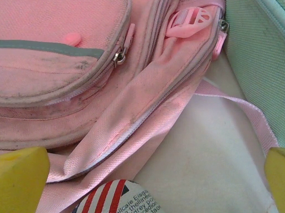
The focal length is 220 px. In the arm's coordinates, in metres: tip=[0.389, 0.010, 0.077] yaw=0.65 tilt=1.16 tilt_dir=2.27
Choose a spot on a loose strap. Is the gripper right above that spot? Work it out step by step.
Loose strap: at (256, 117)
Going straight down, the gripper lands at: (167, 193)
Error right in the image ≈ 0.067 m
Error up in the image ≈ 0.047 m
Image right, in the arm's axes = (cos(yaw), sin(yaw)) = (cos(0.65), sin(0.65)) = (0.796, 0.605)
Image up, in the arm's axes = (-sin(yaw), cos(yaw)) = (-0.605, 0.796)
Move = error right · image right + error up · image up = 0.067 · (0.796, 0.605) + 0.047 · (-0.605, 0.796) = (0.025, 0.078) m
Goal = tip + move = (0.389, 0.010) + (0.025, 0.078) = (0.414, 0.088) m
Distance to move = √(0.025² + 0.078²) = 0.082 m
Lined up (within 0.02 m)? 0.082 ≥ 0.02, so no
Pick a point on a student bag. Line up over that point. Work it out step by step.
Student bag: at (49, 75)
Going straight down, the gripper lands at: (167, 193)
Error right in the image ≈ -0.076 m
Error up in the image ≈ 0.064 m
Image right, in the arm's axes = (cos(yaw), sin(yaw)) = (cos(0.65), sin(0.65)) = (0.796, 0.605)
Image up, in the arm's axes = (-sin(yaw), cos(yaw)) = (-0.605, 0.796)
Move = error right · image right + error up · image up = -0.076 · (0.796, 0.605) + 0.064 · (-0.605, 0.796) = (-0.099, 0.005) m
Goal = tip + move = (0.389, 0.010) + (-0.099, 0.005) = (0.290, 0.015) m
Distance to move = √((-0.099)² + 0.005²) = 0.099 m
Lined up before the move (within 0.02 m)? 0.099 ≥ 0.02, so no
